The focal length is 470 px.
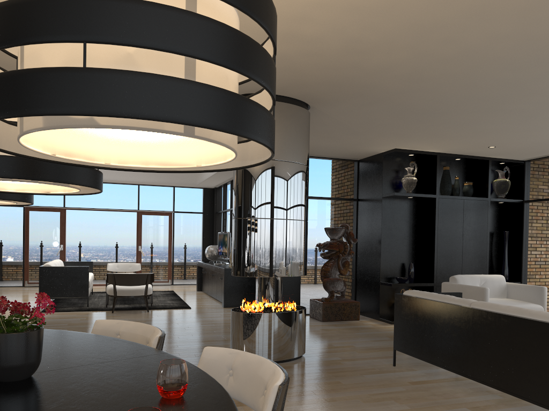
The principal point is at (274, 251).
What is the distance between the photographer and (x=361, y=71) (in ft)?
13.4

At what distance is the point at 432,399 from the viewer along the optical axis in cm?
383

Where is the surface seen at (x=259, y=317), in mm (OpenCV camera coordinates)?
(-149, 675, 4770)

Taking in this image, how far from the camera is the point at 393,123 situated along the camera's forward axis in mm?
5807

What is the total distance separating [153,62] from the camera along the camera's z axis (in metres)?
0.72

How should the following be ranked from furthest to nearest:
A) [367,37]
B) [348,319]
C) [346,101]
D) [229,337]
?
[348,319] > [229,337] > [346,101] > [367,37]

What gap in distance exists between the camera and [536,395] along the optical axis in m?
3.22

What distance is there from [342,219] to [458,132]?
2.67 metres

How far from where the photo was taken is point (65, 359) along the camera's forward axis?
1.88m

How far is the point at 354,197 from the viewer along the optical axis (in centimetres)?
845

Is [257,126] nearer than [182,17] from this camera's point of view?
No

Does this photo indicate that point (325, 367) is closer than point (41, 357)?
No

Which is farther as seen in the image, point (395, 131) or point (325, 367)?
point (395, 131)

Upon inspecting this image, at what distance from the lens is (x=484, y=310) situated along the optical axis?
12.1ft

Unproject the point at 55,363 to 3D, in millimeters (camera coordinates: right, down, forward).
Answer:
(-842, 433, 1819)

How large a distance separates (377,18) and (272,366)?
8.21 ft

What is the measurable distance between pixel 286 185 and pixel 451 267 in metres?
4.08

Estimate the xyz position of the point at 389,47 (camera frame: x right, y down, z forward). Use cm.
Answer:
(87, -154, 357)

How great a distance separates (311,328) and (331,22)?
4.55 meters

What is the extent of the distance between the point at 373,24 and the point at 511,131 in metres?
3.77

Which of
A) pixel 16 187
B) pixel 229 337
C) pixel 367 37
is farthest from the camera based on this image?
pixel 229 337

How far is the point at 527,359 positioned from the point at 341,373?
1734 millimetres

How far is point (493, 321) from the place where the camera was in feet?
11.8
